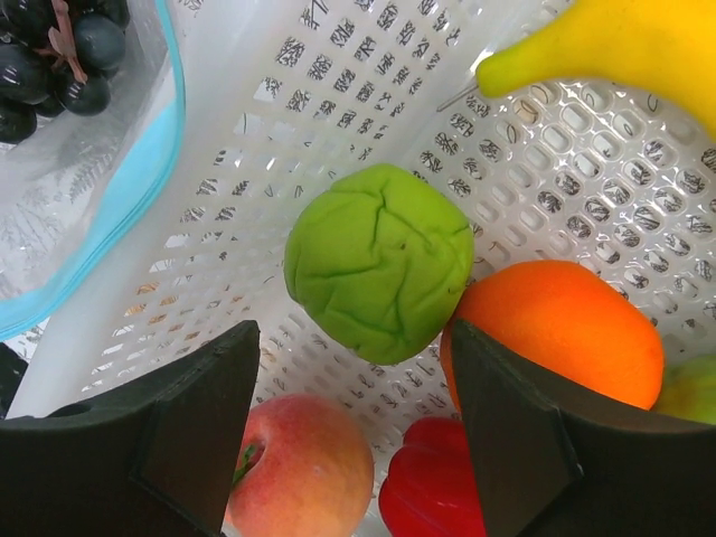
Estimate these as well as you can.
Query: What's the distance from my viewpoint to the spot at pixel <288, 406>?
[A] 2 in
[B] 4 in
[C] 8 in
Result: [C] 8 in
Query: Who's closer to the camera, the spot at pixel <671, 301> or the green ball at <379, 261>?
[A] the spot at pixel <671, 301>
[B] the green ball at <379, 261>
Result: [B] the green ball at <379, 261>
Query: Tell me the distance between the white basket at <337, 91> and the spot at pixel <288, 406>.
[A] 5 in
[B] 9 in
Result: [A] 5 in
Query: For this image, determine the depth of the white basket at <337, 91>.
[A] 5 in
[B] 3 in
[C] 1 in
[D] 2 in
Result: [A] 5 in
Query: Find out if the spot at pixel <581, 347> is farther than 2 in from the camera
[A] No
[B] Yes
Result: [B] Yes
